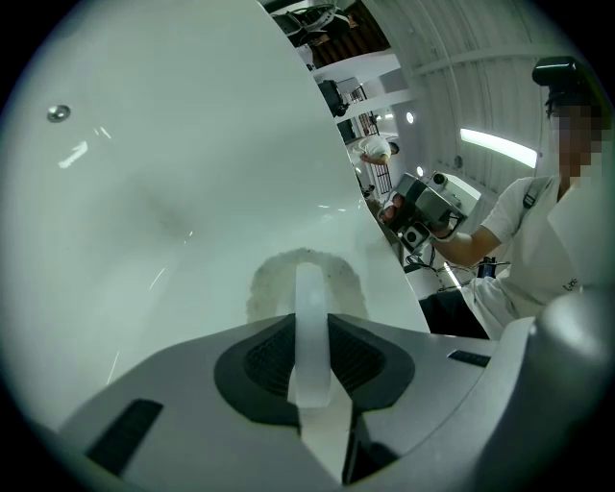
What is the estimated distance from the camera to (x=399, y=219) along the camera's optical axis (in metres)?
0.218

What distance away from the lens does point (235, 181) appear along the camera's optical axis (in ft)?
0.949

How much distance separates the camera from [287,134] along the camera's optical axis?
0.265 meters

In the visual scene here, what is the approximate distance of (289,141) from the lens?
27.5 centimetres

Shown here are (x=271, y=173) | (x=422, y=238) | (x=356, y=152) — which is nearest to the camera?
(x=422, y=238)

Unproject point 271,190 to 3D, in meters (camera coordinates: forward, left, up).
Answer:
(0.318, 0.085, 0.126)

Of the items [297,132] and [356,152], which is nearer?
[297,132]

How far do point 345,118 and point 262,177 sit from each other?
2.816 m

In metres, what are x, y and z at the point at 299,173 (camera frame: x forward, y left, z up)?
(0.315, 0.021, 0.166)

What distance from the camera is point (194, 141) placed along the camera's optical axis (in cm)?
22.3

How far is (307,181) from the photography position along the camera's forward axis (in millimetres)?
326

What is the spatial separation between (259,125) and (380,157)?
202.6 centimetres

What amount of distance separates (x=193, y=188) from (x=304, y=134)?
0.277 metres

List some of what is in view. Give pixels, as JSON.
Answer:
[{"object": "cloth", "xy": [271, 286]}]

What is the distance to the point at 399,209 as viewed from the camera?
0.201 metres

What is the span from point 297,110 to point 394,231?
0.313 m

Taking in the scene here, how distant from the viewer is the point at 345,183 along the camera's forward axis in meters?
0.347

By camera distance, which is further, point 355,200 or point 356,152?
point 356,152
